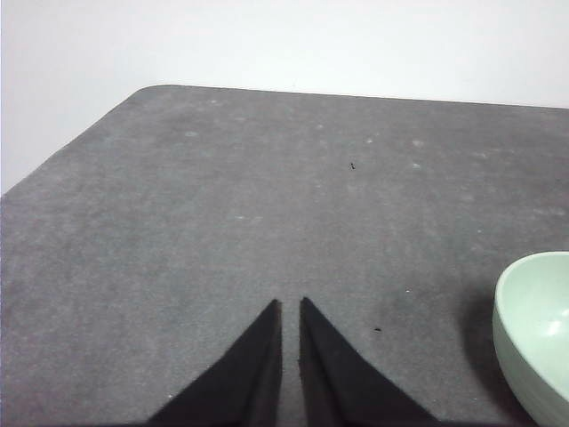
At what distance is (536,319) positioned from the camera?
0.25m

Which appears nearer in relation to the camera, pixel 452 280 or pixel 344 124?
pixel 452 280

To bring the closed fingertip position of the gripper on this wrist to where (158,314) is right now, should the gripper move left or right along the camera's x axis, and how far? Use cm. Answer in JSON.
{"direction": "left", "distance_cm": 9.0}

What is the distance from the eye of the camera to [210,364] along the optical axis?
0.795ft

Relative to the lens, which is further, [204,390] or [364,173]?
[364,173]

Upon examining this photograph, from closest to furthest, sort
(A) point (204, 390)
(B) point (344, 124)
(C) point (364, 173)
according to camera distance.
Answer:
(A) point (204, 390), (C) point (364, 173), (B) point (344, 124)

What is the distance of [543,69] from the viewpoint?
0.68 metres

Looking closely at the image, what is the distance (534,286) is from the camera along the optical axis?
0.828ft

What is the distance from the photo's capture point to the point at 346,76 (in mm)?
695

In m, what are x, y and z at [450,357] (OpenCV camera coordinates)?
(0.100, 0.090, 0.254)

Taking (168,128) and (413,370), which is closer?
(413,370)

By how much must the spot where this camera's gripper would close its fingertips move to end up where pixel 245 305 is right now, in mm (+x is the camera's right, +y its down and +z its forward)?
(-33, 34, 160)

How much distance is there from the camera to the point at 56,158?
46.0 cm

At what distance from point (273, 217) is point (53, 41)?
56.1 centimetres

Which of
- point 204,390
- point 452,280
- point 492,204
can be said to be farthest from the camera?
point 492,204

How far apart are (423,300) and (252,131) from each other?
13.76 inches

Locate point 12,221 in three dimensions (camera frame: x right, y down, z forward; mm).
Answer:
(-244, 7, 354)

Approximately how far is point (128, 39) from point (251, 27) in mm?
205

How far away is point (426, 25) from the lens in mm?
649

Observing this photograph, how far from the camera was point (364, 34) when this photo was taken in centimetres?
65.8

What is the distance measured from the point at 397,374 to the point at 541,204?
11.21 inches

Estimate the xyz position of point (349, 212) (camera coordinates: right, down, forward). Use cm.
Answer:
(5.7, -0.2, 39.1)

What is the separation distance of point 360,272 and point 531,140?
0.40 m

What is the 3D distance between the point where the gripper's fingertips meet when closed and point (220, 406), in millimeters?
54

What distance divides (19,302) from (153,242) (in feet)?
0.33

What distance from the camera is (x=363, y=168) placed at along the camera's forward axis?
0.47 metres

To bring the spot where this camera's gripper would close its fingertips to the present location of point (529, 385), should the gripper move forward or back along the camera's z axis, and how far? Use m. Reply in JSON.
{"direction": "forward", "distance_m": 0.069}
